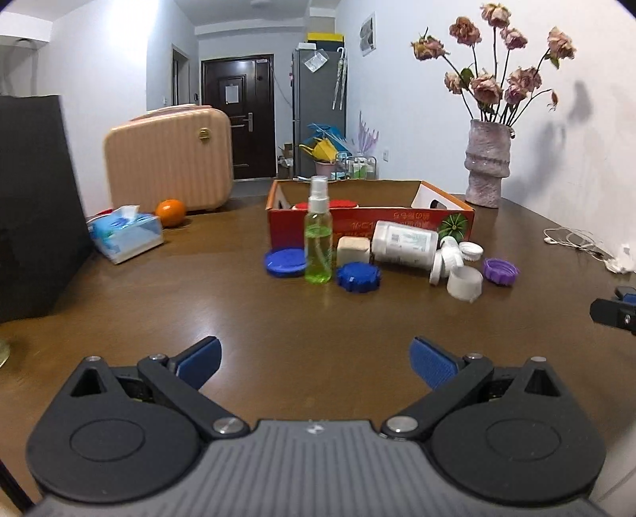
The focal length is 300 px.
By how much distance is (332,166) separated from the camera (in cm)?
252.4

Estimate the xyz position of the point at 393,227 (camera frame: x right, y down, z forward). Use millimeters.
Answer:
(98, -49, 368)

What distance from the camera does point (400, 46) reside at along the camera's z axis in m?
1.424

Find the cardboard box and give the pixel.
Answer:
(370, 227)

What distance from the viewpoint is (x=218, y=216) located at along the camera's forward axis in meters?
0.614

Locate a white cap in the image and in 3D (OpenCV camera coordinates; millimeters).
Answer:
(464, 282), at (175, 20, 322)

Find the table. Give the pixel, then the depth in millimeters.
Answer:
(278, 318), 302 millimeters

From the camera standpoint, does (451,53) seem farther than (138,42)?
No

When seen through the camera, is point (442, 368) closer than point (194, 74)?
Yes

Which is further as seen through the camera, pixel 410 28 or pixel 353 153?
pixel 353 153

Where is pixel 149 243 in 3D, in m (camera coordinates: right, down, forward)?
(-0.291, -0.040, 0.456)

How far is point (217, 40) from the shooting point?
351.8 cm

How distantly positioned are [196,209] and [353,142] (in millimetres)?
2439

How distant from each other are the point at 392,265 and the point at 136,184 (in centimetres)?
56.5

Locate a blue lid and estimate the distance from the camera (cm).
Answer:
[359,277], 34.4 cm

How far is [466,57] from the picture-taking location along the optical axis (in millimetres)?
896

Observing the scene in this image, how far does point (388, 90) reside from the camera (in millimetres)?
1753

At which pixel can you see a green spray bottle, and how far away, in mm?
(318,239), 343 mm

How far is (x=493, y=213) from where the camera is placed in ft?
2.204

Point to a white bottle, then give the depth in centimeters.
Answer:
[404, 245], 35.9 centimeters

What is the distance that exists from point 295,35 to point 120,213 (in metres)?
4.832

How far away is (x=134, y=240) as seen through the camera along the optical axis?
0.430 meters

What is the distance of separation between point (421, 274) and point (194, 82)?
4707 mm
